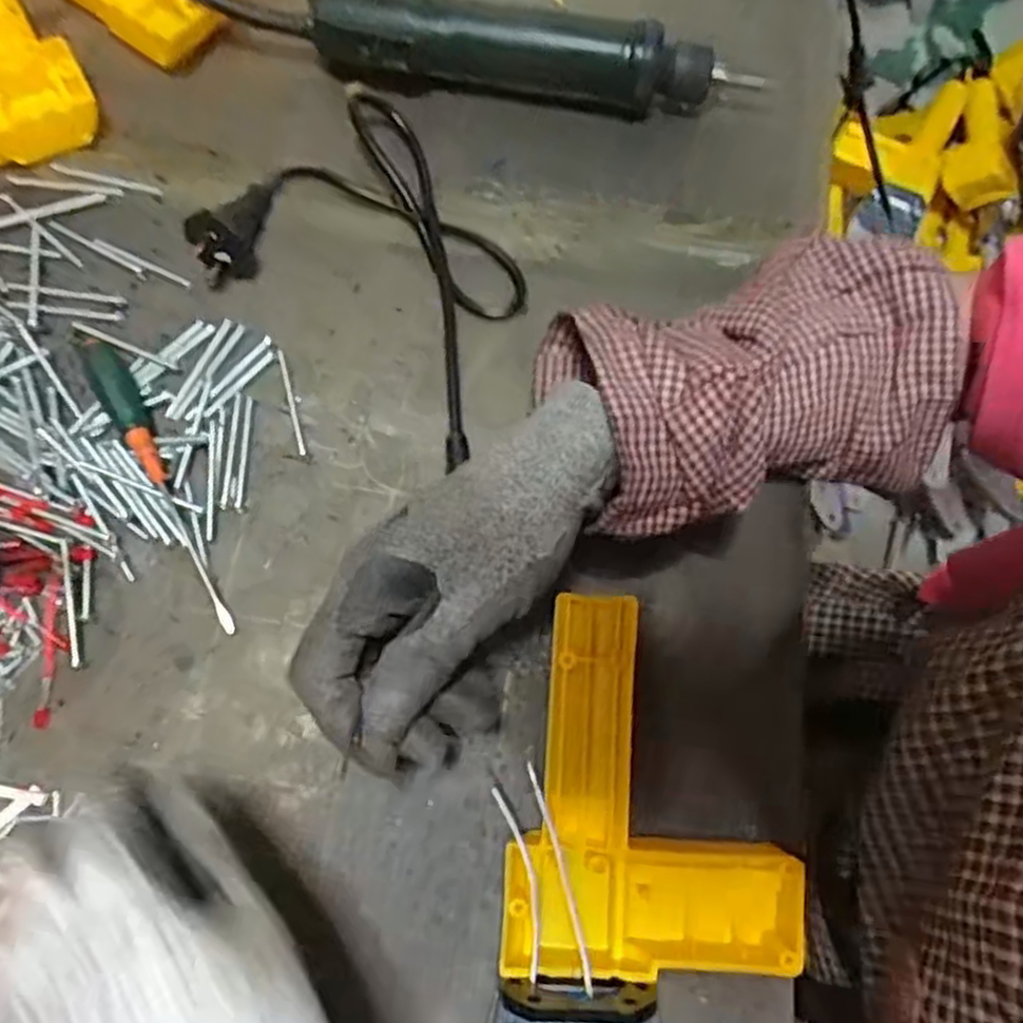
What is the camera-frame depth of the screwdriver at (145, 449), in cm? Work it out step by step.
Edges: (79, 341), (235, 629)
True size across the line of sight ~ 14.9 cm
Apparent size = sqrt((235 - 79)**2 + (629 - 341)**2) = 328 px
Focal length ~ 800 px
Depth = focal length * true size / apparent size = 800 * 14.9 / 328 = 36.3 cm
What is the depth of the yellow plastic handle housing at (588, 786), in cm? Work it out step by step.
Edges: (632, 596), (632, 983)
True size across the line of sight ~ 15.8 cm
Apparent size = 983 - 596 = 387 px
Depth = focal length * true size / apparent size = 800 * 15.8 / 387 = 32.7 cm
